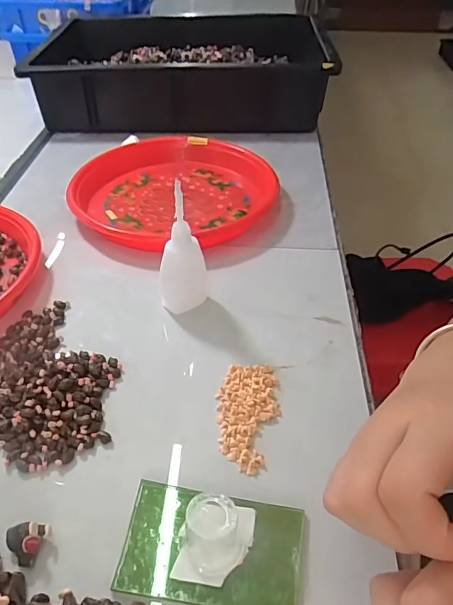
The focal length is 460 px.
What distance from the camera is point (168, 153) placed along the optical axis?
64.4 cm

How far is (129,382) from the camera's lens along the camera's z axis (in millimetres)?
357

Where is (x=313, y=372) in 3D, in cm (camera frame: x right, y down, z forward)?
(7.0, 5.8, 37.2)

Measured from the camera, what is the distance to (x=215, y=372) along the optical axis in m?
0.364

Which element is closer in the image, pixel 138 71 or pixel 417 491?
pixel 417 491

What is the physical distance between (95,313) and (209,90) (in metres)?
0.419

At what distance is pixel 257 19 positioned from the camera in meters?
0.886

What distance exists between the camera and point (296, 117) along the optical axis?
2.414 ft

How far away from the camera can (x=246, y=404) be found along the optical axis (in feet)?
1.102

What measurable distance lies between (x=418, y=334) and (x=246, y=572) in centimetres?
63.8

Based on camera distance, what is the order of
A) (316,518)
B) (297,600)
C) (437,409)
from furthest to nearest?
(316,518) → (297,600) → (437,409)

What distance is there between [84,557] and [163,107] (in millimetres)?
647

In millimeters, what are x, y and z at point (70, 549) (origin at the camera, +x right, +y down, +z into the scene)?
(-94, 150, 255)

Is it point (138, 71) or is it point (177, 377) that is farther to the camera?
point (138, 71)

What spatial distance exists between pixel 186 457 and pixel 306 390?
0.366ft

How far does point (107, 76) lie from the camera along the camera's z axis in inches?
26.44

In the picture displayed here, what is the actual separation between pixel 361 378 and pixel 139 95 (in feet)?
1.788

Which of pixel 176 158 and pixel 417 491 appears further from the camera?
pixel 176 158

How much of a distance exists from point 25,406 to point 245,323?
0.645 feet

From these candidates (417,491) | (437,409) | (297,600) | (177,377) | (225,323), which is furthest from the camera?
(225,323)

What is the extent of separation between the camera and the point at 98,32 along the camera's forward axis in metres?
0.868

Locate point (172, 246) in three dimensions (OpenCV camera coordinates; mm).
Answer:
(-45, -44, 388)

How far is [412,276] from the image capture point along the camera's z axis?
2.730 ft
